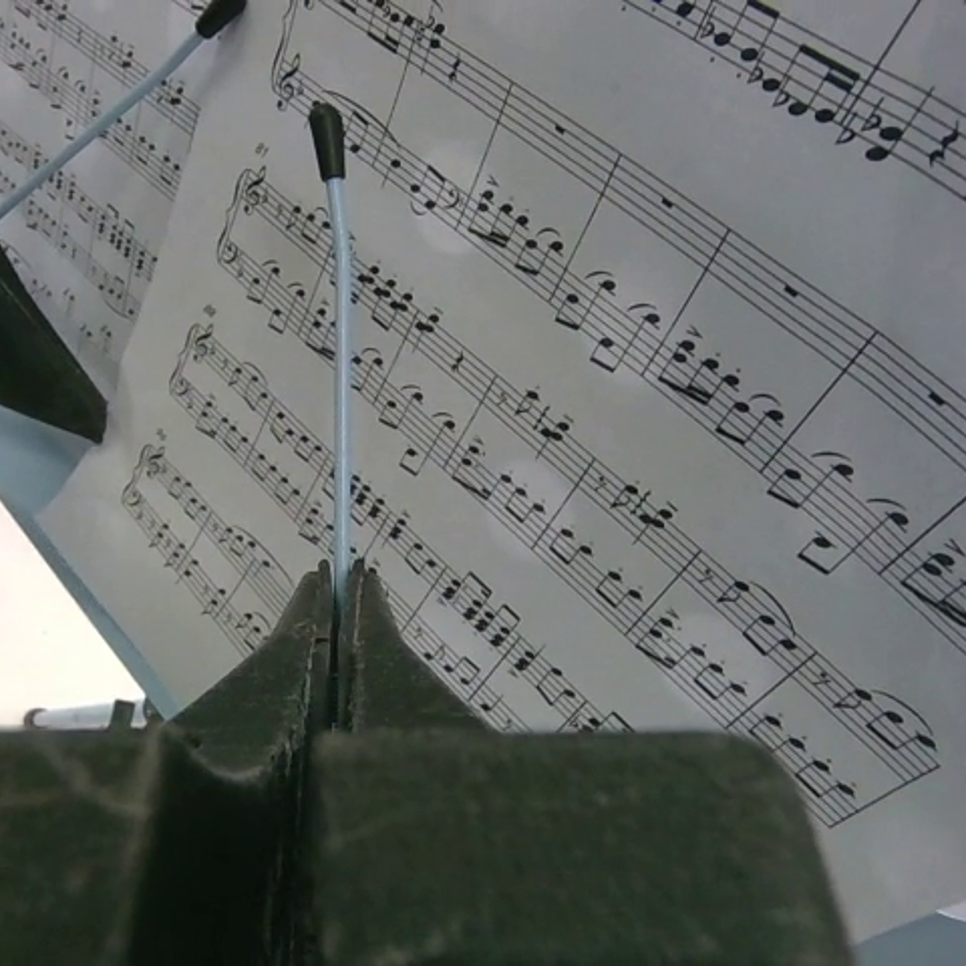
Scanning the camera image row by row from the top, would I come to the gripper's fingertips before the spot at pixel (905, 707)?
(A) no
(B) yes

(B)

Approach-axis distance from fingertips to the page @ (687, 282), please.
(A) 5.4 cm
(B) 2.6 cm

(B)

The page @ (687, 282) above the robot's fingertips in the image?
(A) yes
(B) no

(A)

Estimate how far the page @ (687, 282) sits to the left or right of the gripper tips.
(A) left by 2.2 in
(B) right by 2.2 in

(B)

